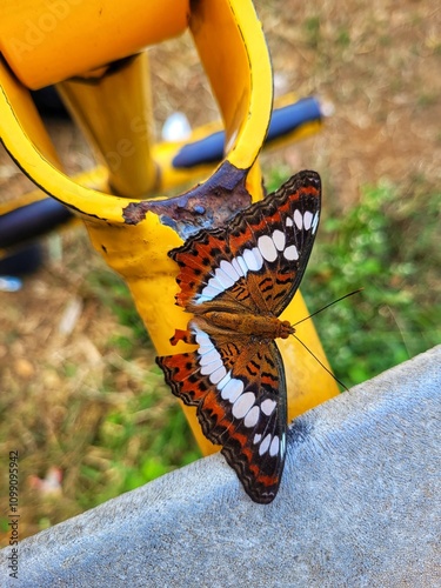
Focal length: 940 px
1. distance camera the butterfly
A: 78 cm
B: 40 cm
C: 152 cm
D: 20 cm
D
